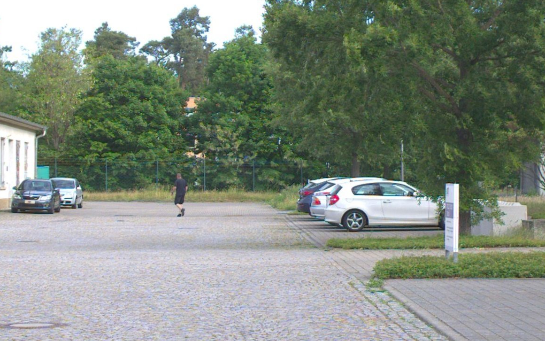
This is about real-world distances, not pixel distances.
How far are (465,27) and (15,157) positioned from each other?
41413 millimetres

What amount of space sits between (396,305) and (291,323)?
99.6 inches

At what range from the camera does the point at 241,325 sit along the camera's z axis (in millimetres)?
16569

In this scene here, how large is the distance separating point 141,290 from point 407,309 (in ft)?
15.3

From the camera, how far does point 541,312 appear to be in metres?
17.8

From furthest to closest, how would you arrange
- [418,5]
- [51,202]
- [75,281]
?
1. [51,202]
2. [418,5]
3. [75,281]

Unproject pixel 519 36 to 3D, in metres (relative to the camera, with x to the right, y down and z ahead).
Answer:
(4.91, -2.63, 32.04)

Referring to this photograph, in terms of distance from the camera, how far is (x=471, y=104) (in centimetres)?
3429

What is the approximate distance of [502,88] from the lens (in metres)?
32.7

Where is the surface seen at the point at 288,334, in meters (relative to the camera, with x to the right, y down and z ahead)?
(0.16, 1.59, 15.69)

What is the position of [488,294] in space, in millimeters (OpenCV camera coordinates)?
(2719, 1541, 20205)

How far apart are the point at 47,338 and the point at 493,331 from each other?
4307 millimetres

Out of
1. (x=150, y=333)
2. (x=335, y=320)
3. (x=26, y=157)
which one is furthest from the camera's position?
(x=26, y=157)

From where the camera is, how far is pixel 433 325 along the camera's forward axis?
651 inches

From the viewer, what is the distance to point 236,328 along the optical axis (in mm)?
16372

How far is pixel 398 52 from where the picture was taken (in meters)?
31.6

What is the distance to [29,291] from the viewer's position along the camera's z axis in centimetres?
2187

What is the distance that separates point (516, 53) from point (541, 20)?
15.0 feet

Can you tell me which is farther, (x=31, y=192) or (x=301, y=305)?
(x=31, y=192)

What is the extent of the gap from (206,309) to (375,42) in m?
13.9

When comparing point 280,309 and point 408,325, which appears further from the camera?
point 280,309

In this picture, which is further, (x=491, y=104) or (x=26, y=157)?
(x=26, y=157)

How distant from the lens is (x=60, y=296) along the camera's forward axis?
69.2 feet
